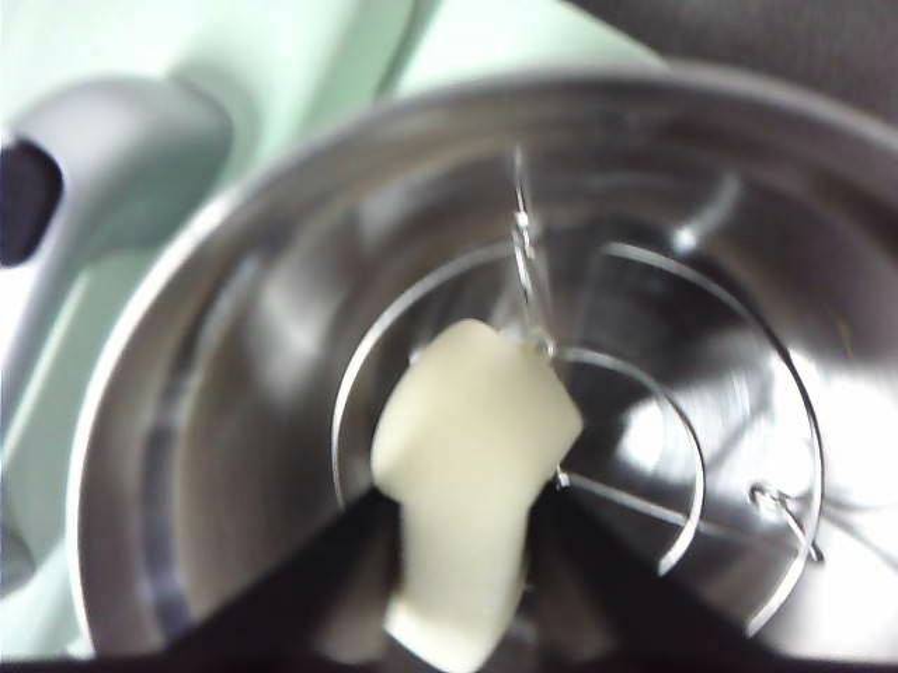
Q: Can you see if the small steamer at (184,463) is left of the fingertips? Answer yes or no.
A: yes
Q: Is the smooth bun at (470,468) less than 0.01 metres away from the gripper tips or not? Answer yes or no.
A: no
